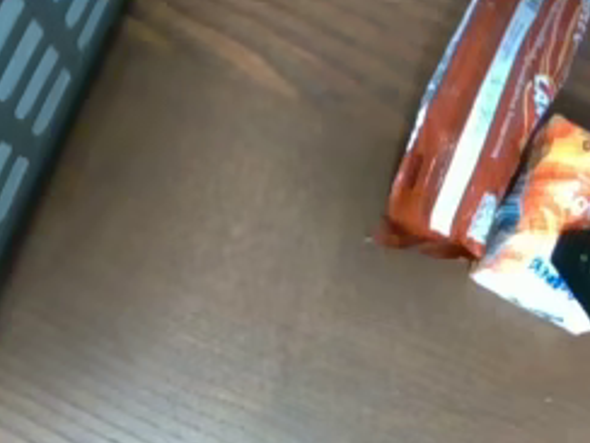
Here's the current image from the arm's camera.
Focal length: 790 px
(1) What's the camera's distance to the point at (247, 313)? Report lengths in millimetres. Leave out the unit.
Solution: 333
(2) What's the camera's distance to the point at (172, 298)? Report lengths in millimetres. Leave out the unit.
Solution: 335
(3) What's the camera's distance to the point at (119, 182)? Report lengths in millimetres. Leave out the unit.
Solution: 344
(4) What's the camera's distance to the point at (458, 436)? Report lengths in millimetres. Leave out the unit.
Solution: 322
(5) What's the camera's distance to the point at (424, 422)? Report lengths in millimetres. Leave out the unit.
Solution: 324
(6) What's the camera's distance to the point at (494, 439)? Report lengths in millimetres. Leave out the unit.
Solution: 322
